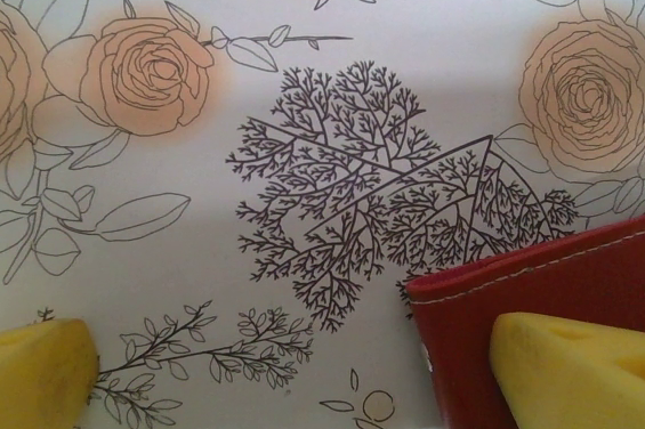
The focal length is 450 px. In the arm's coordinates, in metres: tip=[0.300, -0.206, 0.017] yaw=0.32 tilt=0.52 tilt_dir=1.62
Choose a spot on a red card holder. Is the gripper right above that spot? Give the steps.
Red card holder: at (595, 276)
Where the gripper would land: (300, 323)
Offset right in the image ≈ 0.060 m
Offset up in the image ≈ 0.011 m
Image right, in the arm's axes = (cos(yaw), sin(yaw)) = (cos(0.32), sin(0.32)) = (0.949, 0.315)
Image up, in the arm's axes = (-sin(yaw), cos(yaw)) = (-0.315, 0.949)
Move = offset right * image right + offset up * image up = 0.060 * (0.949, 0.315) + 0.011 * (-0.315, 0.949) = (0.053, 0.029) m
Target = tip + move = (0.300, -0.206) + (0.053, 0.029) = (0.353, -0.177) m
Length of the move = sqrt(0.053^2 + 0.029^2) = 0.060 m
Lined up (within 0.02 m)? 0.060 >= 0.02, so no
